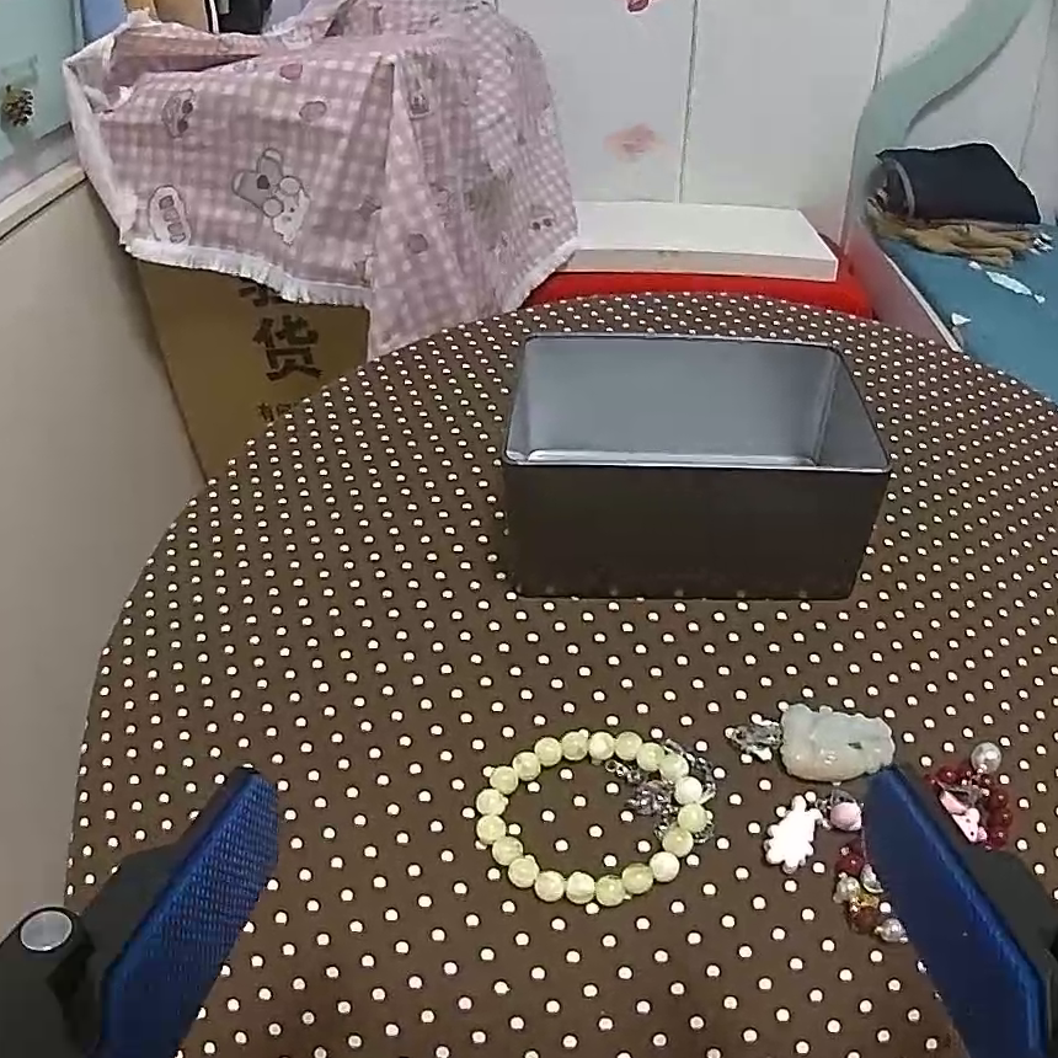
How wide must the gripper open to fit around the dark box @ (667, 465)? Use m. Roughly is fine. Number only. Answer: 0.14
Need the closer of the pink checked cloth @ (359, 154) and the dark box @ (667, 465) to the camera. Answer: dark box
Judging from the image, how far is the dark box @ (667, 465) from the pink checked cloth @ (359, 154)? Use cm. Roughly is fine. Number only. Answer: 74
